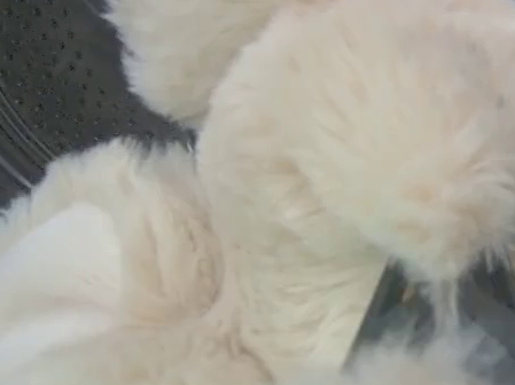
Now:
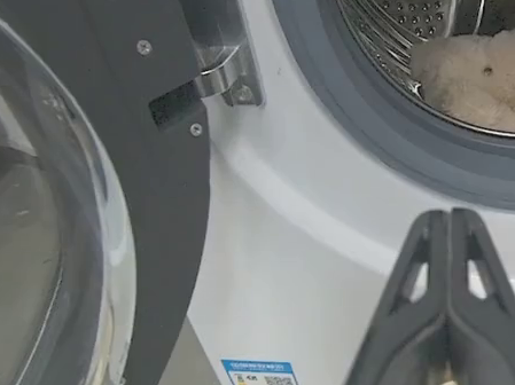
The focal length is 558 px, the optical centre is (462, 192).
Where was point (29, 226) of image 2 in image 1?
out of view
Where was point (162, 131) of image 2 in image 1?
out of view
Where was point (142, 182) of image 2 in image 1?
out of view
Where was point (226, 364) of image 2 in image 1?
out of view
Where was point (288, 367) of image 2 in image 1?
out of view
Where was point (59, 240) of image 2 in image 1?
out of view
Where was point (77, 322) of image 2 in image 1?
out of view
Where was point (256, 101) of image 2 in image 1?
out of view
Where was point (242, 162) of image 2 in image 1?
out of view
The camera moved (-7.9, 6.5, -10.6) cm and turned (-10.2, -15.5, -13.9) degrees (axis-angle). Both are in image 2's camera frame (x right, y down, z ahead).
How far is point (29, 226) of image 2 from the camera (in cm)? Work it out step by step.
Same point in image 1: out of view, so can't triangulate
Depth ≈ 26.5 cm
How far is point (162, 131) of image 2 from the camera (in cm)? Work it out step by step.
Same point in image 1: out of view, so can't triangulate
Depth ≈ 30.8 cm
